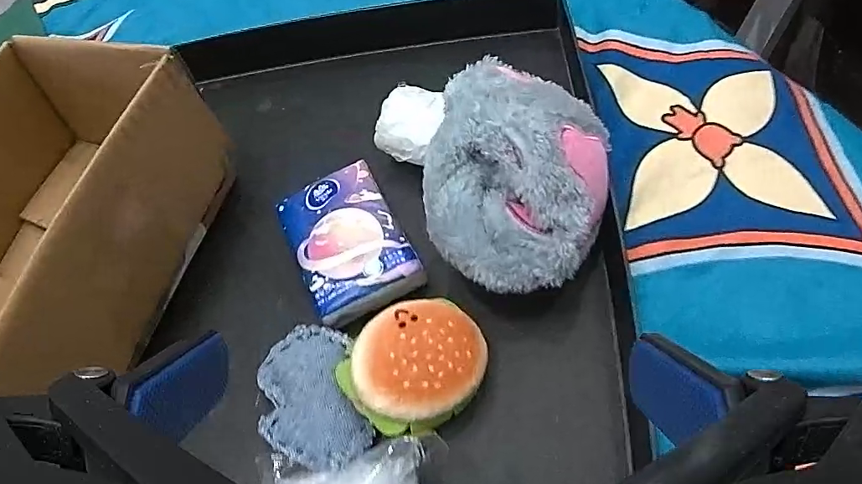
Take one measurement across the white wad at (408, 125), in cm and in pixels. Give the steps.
True span ≈ 4.0 cm
Edges: (397, 161), (420, 87)
Span in the image = √((420 - 397)² + (161 - 87)²) = 77 px
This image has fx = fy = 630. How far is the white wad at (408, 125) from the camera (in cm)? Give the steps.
Depth = focal length · true span / span in the image = 630 · 4.0 / 77 = 32.7 cm
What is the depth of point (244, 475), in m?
0.245
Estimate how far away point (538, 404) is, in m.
0.248
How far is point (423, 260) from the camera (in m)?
0.294
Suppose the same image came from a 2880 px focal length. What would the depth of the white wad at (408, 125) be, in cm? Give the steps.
Depth = focal length · true span / span in the image = 2880 · 4.0 / 77 = 149.6 cm
